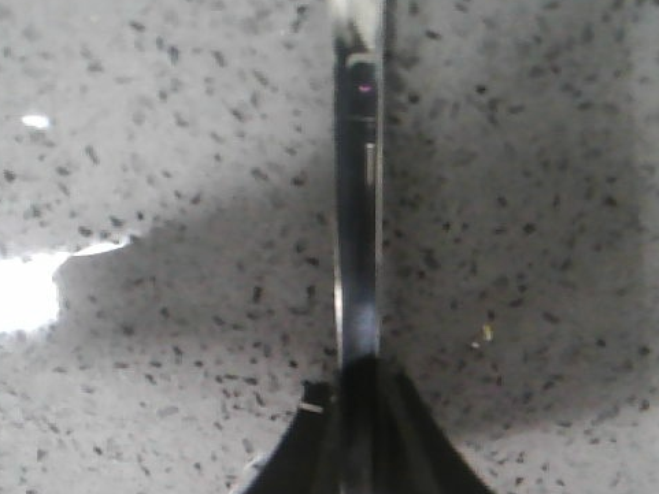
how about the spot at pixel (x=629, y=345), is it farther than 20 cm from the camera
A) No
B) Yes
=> A)
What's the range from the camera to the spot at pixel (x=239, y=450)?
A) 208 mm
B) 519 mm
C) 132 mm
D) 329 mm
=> C)
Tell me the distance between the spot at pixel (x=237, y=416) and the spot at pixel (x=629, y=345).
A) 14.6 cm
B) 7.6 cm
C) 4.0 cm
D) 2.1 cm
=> B)
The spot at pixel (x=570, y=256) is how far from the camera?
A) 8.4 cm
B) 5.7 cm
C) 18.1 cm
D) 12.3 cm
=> D)
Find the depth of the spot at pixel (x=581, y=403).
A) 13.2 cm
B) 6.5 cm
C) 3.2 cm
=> A)
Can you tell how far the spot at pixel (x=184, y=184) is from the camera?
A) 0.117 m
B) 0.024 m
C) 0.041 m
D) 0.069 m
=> A)
